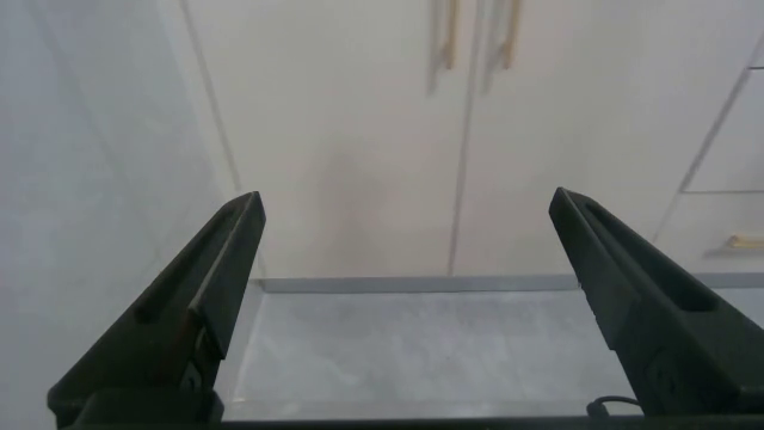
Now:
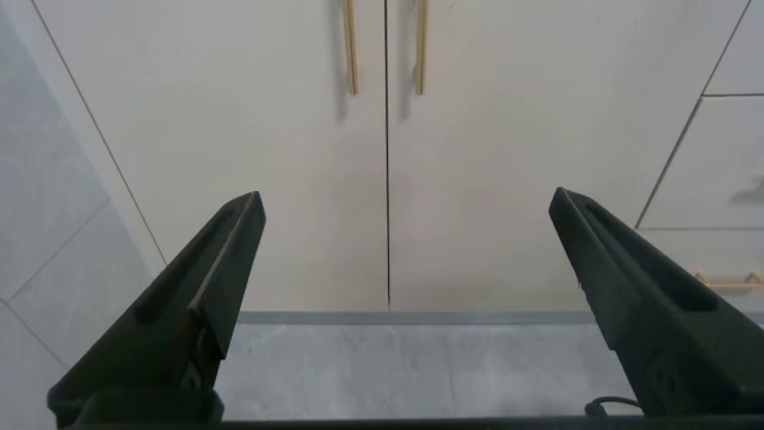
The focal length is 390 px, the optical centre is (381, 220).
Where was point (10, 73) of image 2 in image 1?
[157, 50]
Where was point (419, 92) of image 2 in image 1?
[505, 66]
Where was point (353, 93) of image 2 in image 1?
[448, 68]
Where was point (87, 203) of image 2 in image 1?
[199, 169]
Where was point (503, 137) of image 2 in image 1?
[570, 108]
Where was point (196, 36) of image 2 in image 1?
[316, 17]
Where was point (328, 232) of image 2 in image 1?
[405, 198]
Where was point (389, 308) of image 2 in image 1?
[450, 272]
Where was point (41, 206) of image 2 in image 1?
[172, 167]
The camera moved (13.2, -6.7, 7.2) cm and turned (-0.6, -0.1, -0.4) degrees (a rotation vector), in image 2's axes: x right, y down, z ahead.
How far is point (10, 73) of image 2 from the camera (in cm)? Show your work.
Same point in image 1: (157, 50)
Lens distortion: small
With the camera's turn undone = (157, 50) rotated by (0.6, 0.1, 0.4) degrees = (158, 44)
Shift in x = 158 - 10 = 148 px
Pixels from centre = 158 - 381 = -223 px
Depth = (focal length * move right - pixels from centre * move ahead) / shift = (390 * 13.2 - (-223) * 7.2) / 148 = (5148 - (-1605.6)) / 148 = 6753.6 / 148 = 45.6 cm
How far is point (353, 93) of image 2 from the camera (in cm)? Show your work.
Same point in image 1: (448, 68)
Lens distortion: small
With the camera's turn undone = (448, 68) rotated by (0.6, 0.1, 0.4) degrees = (450, 64)
Shift in x = 450 - 353 = 97 px
Pixels from centre = 450 - 381 = 69 px
Depth = (focal length * move right - pixels from centre * move ahead) / shift = (390 * 13.2 - 69 * 7.2) / 97 = (5148 - 496.8) / 97 = 4651.2 / 97 = 48.0 cm
